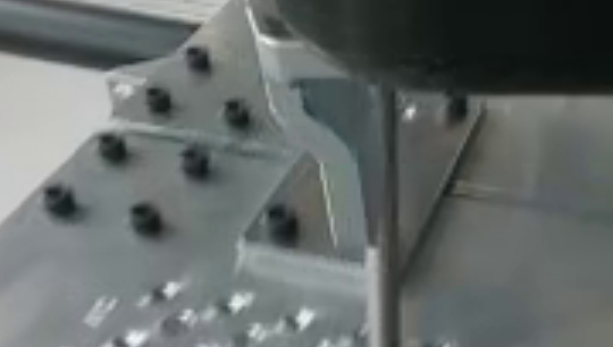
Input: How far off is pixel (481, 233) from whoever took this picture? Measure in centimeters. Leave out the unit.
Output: 31.5
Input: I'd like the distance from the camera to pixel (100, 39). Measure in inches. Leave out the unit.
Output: 19.4
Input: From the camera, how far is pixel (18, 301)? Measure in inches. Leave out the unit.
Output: 12.1
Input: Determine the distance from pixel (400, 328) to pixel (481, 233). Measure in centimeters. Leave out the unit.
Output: 6.6
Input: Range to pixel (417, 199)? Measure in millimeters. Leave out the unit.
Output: 325
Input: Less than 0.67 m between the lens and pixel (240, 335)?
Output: Yes.
